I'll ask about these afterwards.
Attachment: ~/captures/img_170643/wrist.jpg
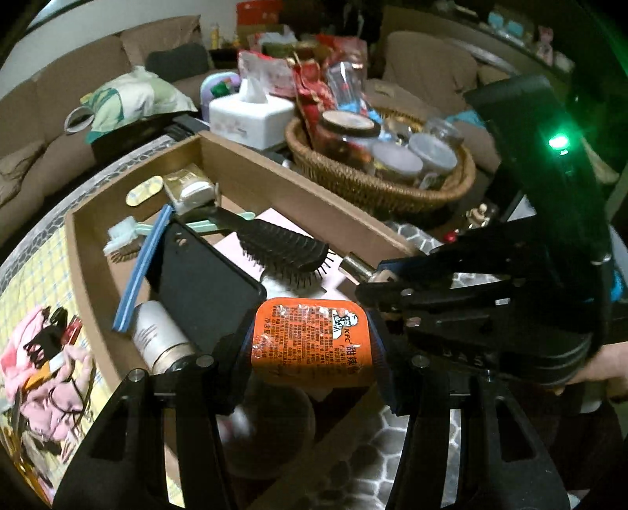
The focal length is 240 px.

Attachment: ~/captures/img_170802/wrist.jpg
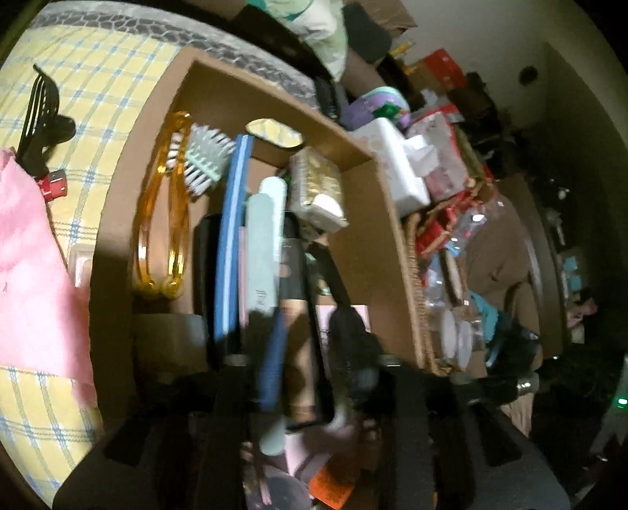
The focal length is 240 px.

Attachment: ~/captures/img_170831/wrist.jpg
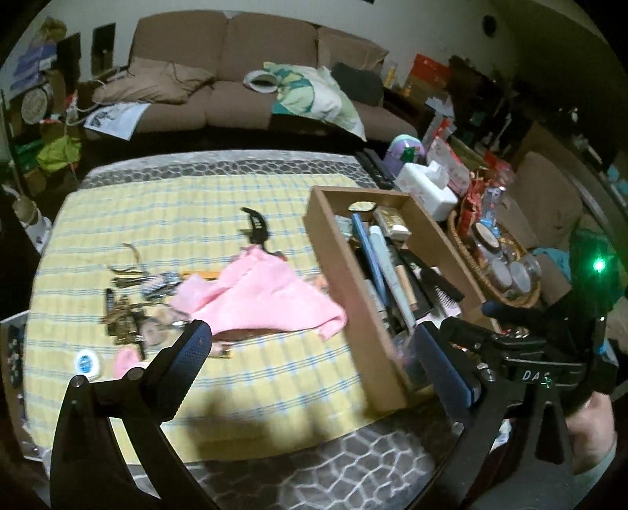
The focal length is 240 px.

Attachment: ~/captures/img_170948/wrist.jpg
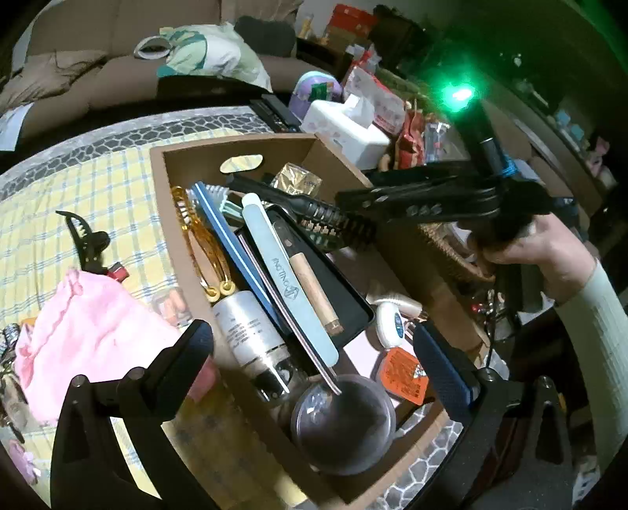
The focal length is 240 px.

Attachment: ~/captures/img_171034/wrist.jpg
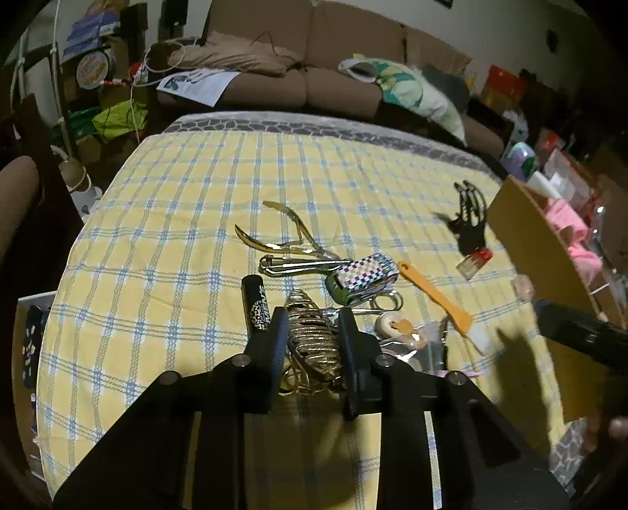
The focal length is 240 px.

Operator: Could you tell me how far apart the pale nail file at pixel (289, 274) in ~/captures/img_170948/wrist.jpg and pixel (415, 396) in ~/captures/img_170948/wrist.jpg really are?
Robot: 6.3 in
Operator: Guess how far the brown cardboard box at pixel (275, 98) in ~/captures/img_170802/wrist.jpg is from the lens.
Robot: 6.5 in
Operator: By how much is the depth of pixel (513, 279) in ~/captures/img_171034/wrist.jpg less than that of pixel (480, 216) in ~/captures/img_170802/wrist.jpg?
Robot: 6.6 in
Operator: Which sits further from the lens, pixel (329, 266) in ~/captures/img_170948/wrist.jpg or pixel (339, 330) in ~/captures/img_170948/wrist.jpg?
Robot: pixel (329, 266) in ~/captures/img_170948/wrist.jpg
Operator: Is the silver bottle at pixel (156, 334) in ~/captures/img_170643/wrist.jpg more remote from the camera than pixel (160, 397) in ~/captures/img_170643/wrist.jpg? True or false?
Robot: true
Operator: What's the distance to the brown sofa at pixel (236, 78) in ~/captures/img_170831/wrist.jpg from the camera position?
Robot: 44.8 in
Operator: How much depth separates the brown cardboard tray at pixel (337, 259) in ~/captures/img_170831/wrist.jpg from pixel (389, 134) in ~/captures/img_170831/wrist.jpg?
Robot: 35.5 in
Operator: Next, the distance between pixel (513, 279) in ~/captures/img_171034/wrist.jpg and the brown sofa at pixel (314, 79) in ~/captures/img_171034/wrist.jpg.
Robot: 38.7 in
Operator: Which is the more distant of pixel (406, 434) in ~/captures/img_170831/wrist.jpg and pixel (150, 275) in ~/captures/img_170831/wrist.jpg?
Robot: pixel (150, 275) in ~/captures/img_170831/wrist.jpg
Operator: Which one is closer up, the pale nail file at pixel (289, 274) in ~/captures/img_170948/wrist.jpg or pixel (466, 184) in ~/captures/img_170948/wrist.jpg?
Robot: pixel (466, 184) in ~/captures/img_170948/wrist.jpg
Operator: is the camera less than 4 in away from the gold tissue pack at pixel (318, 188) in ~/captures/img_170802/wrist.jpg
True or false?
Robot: false
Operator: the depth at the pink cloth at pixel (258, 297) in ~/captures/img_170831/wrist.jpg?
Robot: 11.7 in
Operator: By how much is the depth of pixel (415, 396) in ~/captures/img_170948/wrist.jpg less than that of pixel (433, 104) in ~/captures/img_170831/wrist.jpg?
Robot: 54.2 in
